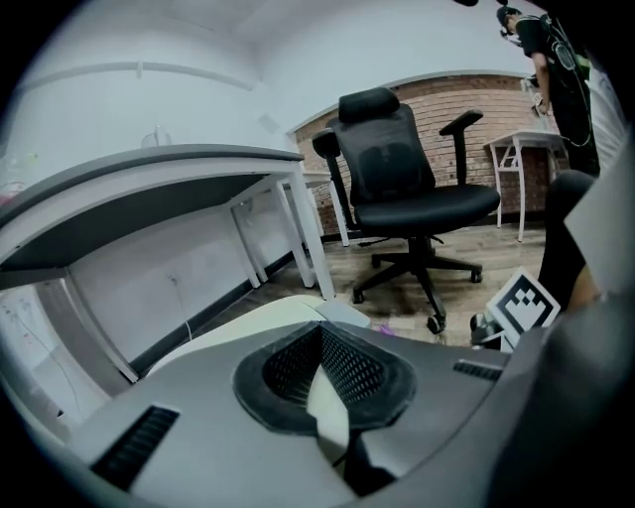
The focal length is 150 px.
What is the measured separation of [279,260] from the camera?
1.493 meters

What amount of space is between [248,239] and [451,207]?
1.265 m

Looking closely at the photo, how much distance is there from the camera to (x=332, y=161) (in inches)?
20.80

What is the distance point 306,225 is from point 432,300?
60.1 cm

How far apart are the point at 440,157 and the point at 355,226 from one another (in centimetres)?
124.1

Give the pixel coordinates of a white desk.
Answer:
[150,190]

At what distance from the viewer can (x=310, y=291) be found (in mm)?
959

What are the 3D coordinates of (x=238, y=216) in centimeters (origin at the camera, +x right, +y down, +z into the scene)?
(-63.6, -26.4, 109.9)

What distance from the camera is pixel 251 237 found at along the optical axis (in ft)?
4.042

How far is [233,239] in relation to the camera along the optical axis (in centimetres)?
108.7

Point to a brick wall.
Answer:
[496, 110]

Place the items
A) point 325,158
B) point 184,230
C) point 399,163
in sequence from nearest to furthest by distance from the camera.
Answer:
1. point 325,158
2. point 399,163
3. point 184,230

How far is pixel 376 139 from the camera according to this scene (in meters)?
0.692

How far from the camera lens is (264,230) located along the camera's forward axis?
137.0 cm

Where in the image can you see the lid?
[249, 322]

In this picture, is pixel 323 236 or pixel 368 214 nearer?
pixel 368 214

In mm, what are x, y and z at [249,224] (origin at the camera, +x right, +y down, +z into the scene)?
(-598, -218, 1226)

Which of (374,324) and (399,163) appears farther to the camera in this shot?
(399,163)

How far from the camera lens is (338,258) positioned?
1.343 metres

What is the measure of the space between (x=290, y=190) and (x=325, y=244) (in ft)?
2.608
